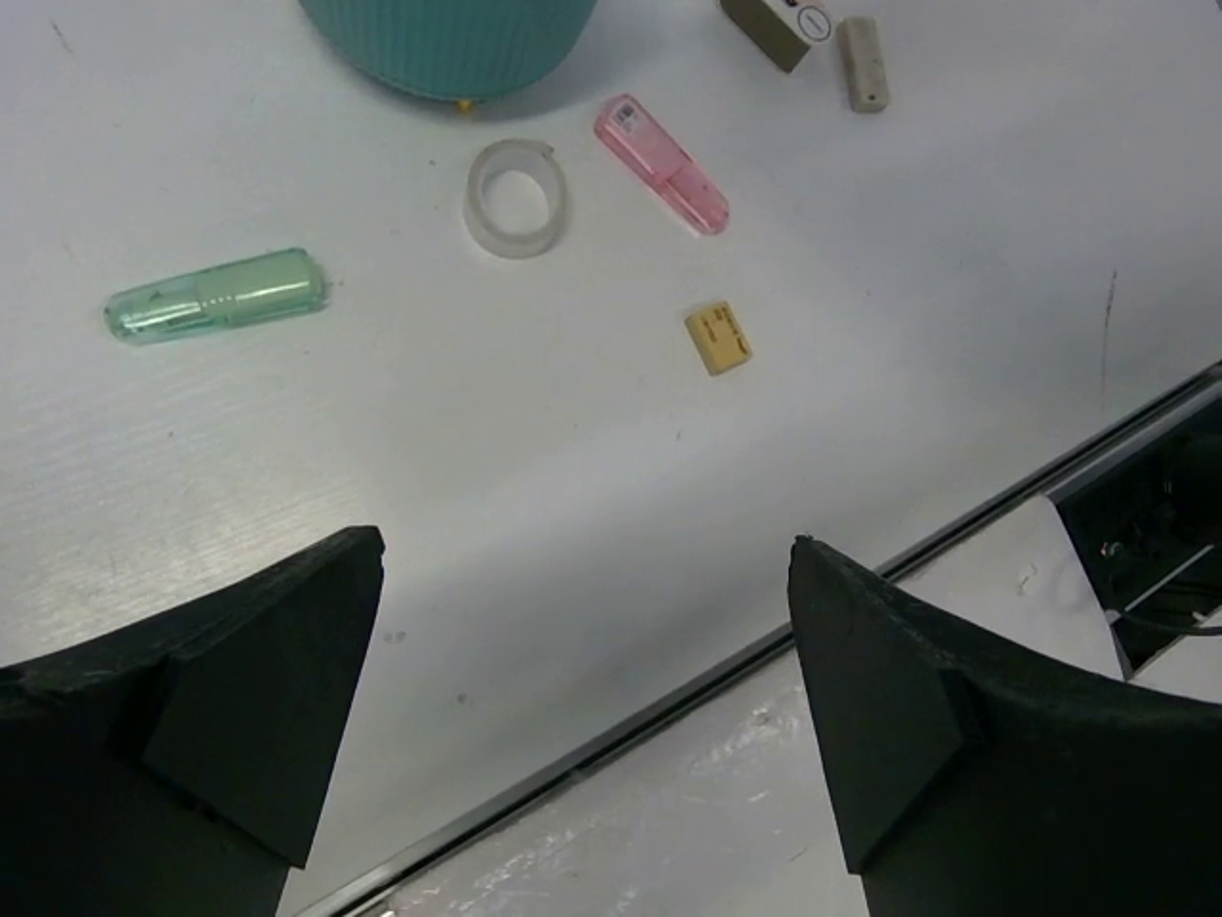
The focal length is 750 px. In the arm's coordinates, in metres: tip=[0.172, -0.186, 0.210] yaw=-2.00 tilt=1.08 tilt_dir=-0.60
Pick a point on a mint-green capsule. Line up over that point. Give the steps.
Mint-green capsule: at (214, 297)
Going straight down, the gripper lands at: (461, 575)
Offset right in the picture ≈ -0.110 m
Offset up in the picture ≈ 0.113 m
Picture right, in the arm's axes = (cos(yaw), sin(yaw)) = (cos(-2.00), sin(-2.00)) = (-0.416, -0.909)
Picture up, in the arm's axes = (-sin(yaw), cos(yaw)) = (0.909, -0.416)
Move = offset right · picture right + offset up · picture up = -0.110 · (-0.416, -0.909) + 0.113 · (0.909, -0.416) = (0.148, 0.053) m
New position = tip + move = (0.172, -0.186) + (0.148, 0.053) = (0.320, -0.133) m
Length of the move = √(0.148² + 0.053²) = 0.157 m
Lined up to begin with (within 0.02 m)? 0.157 ≥ 0.02, so no
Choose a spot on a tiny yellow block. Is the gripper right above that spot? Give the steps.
Tiny yellow block: at (718, 337)
Going straight down, the gripper lands at: (461, 575)
Offset right in the picture ≈ 0.121 m
Offset up in the picture ≈ 0.121 m
Picture right, in the arm's axes = (cos(yaw), sin(yaw)) = (cos(-2.00), sin(-2.00)) = (-0.416, -0.909)
Picture up, in the arm's axes = (-sin(yaw), cos(yaw)) = (0.909, -0.416)
Move = offset right · picture right + offset up · picture up = 0.121 · (-0.416, -0.909) + 0.121 · (0.909, -0.416) = (0.060, -0.160) m
New position = tip + move = (0.172, -0.186) + (0.060, -0.160) = (0.232, -0.346) m
Length of the move = √(0.060² + (-0.160)²) = 0.171 m
Lined up (within 0.02 m)? 0.171 ≥ 0.02, so no
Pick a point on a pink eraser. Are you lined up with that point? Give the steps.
Pink eraser: at (661, 165)
Going straight down, the gripper lands at: (461, 575)
Offset right in the picture ≈ 0.089 m
Offset up in the picture ≈ 0.209 m
Picture right, in the arm's axes = (cos(yaw), sin(yaw)) = (cos(-2.00), sin(-2.00)) = (-0.416, -0.909)
Picture up, in the arm's axes = (-sin(yaw), cos(yaw)) = (0.909, -0.416)
Move = offset right · picture right + offset up · picture up = 0.089 · (-0.416, -0.909) + 0.209 · (0.909, -0.416) = (0.153, -0.168) m
New position = tip + move = (0.172, -0.186) + (0.153, -0.168) = (0.325, -0.354) m
Length of the move = √(0.153² + (-0.168)²) = 0.227 m
Lined up (within 0.02 m)? 0.227 ≥ 0.02, so no
